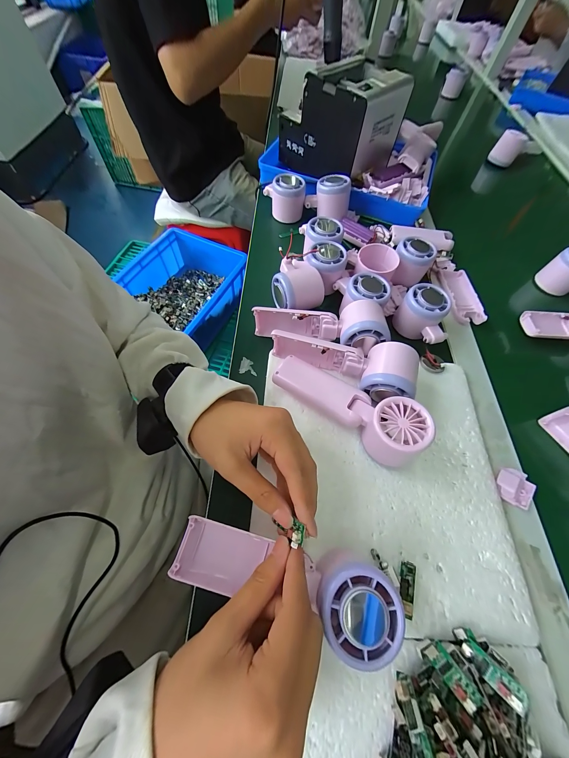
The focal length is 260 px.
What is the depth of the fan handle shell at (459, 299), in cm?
40.0
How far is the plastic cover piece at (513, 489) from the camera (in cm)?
27.4
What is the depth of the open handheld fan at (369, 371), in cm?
29.3
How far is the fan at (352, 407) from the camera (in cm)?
27.1
